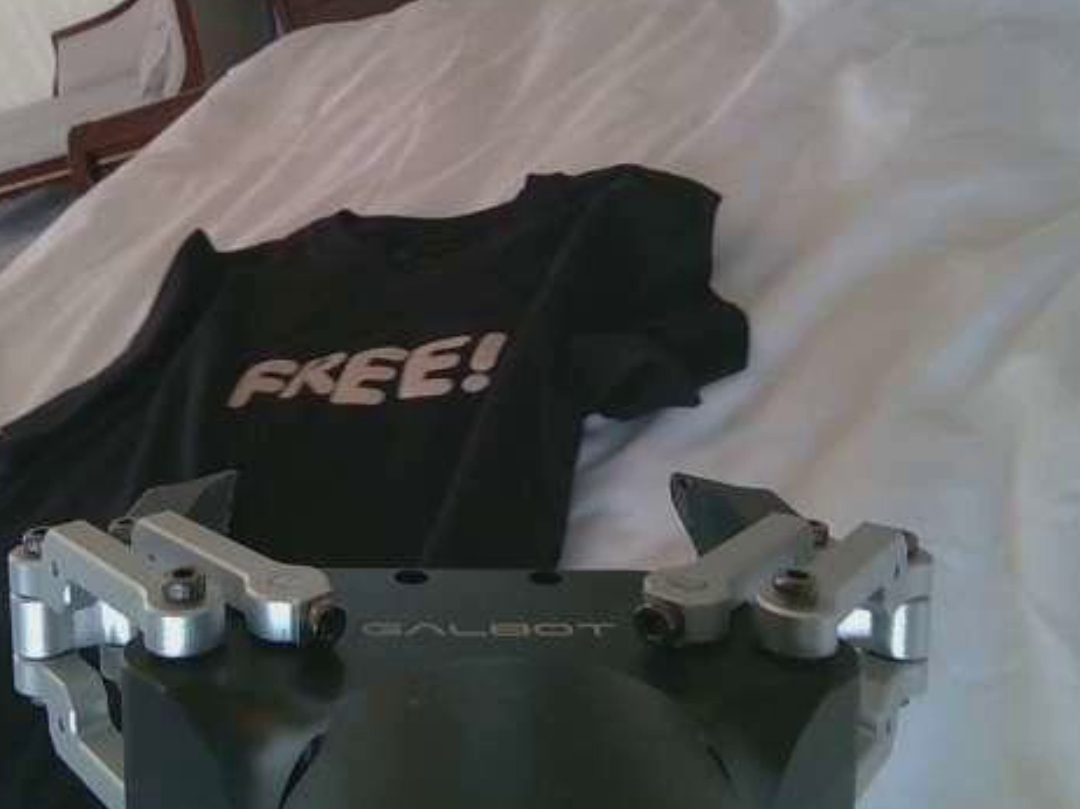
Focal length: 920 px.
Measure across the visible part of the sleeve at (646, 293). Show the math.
Actual size: about 8.1 cm
Edge pixels: (576, 293), (716, 293)
Size in the image = 716 - 576 = 140 px
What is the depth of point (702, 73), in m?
0.818
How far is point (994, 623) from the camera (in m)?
0.298
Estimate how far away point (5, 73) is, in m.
4.078
